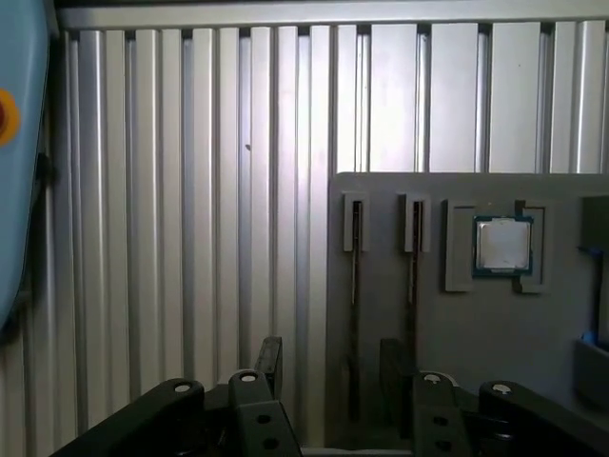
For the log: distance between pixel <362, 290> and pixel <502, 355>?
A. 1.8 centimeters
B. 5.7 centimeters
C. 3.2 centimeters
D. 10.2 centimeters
D
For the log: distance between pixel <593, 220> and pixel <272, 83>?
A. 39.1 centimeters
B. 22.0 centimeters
B
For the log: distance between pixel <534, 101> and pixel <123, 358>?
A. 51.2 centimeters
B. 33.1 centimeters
B
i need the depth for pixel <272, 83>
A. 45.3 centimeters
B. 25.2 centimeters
B
